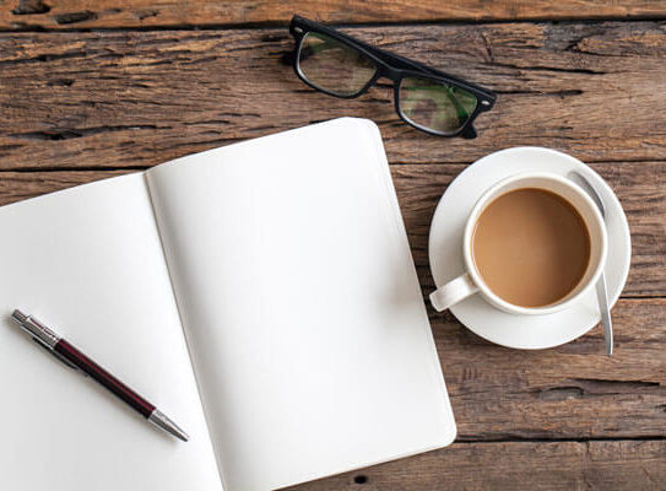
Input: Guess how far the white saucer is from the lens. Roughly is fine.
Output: The camera is 28 inches from the white saucer.
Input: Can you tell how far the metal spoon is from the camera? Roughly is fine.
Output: Looks like 28 inches.
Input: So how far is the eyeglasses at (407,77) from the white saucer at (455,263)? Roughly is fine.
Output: It comes to 5 inches.
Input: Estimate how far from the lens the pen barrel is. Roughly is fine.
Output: Depth: 28 inches.
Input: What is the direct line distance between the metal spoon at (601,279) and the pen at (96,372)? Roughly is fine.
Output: I'd say 13 inches.
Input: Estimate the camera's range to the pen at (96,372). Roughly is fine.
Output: The camera is 28 inches from the pen at (96,372).
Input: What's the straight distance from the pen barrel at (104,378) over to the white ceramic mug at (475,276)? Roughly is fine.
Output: Somewhere around 10 inches.
